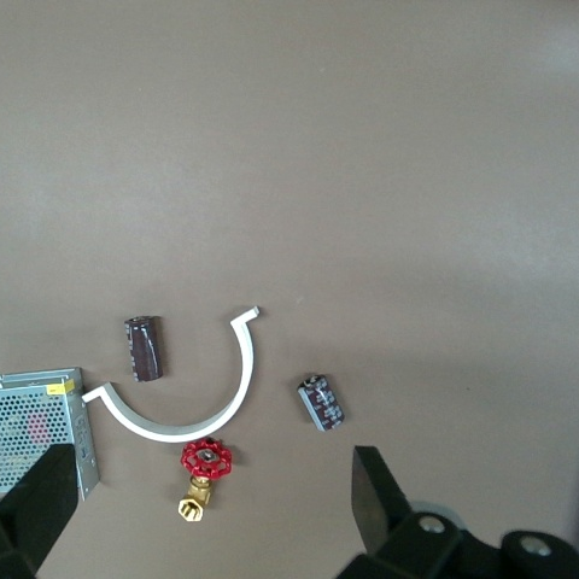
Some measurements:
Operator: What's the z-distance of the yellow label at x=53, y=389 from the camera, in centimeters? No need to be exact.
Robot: approximately 46 centimeters
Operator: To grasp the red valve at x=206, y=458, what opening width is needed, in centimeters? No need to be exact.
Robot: approximately 5 centimeters
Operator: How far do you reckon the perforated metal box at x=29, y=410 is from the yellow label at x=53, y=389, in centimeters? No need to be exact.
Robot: approximately 4 centimeters
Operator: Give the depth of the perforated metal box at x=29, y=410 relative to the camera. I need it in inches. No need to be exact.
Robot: approximately 18 inches
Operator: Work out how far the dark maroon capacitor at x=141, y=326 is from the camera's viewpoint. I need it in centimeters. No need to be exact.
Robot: approximately 46 centimeters
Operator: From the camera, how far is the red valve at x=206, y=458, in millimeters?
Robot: approximately 456 millimeters
